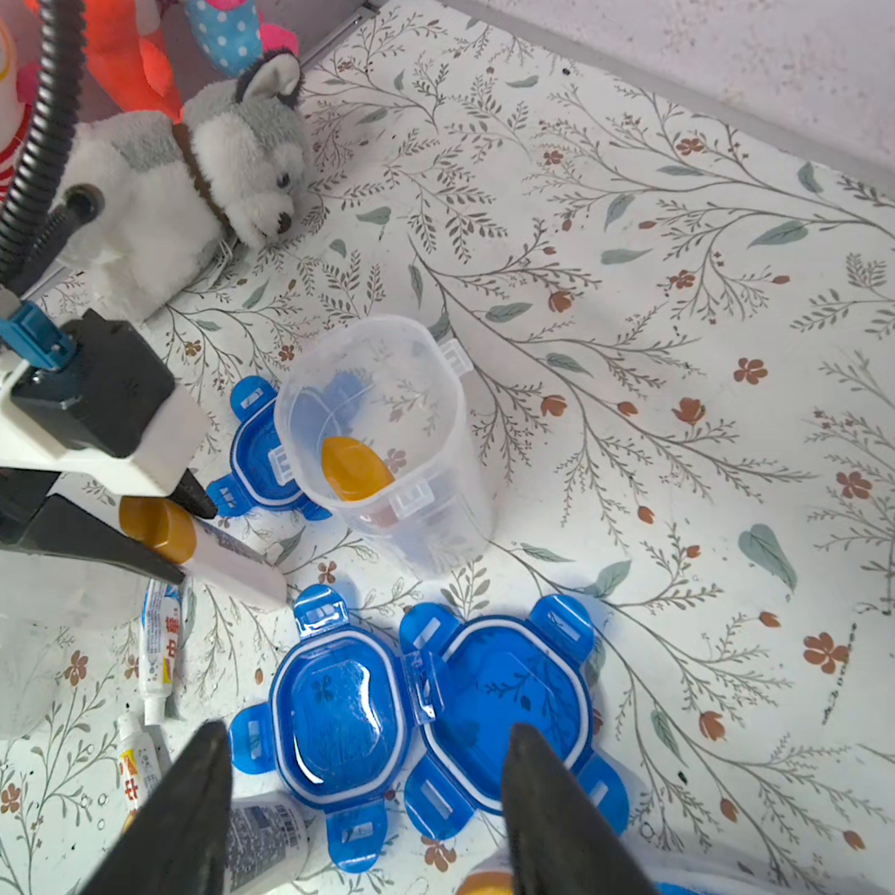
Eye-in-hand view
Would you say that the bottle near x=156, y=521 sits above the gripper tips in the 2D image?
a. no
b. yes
b. yes
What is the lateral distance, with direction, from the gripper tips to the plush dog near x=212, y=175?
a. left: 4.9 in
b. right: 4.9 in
a. left: 4.9 in
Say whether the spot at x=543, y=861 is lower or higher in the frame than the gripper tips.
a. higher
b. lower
b. lower
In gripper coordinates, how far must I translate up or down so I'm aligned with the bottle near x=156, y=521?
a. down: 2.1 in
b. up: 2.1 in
a. down: 2.1 in
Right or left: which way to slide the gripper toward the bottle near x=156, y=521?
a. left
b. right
a. left
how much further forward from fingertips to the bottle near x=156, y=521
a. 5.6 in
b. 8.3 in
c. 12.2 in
a. 5.6 in
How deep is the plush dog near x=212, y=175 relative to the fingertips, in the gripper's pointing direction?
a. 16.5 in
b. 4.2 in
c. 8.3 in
a. 16.5 in
